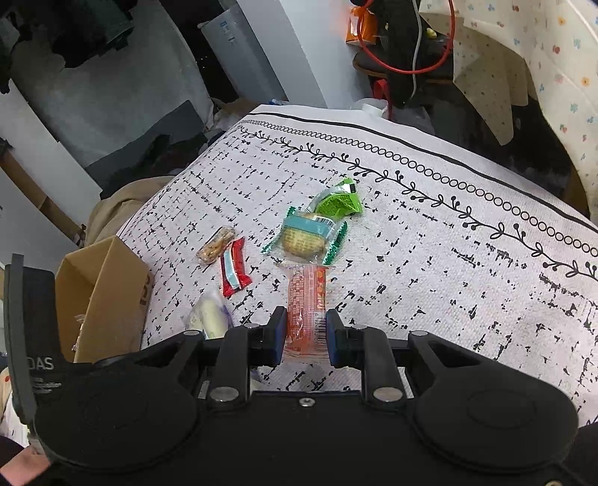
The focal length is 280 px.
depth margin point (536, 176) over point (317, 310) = 53.0 cm
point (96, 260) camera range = 33.5 cm
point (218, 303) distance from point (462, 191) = 27.2 cm
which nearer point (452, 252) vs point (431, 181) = point (452, 252)
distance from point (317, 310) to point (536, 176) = 95.4 cm
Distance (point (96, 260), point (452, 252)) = 46.4 cm
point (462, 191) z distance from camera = 24.7 cm
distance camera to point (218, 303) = 27.0 cm
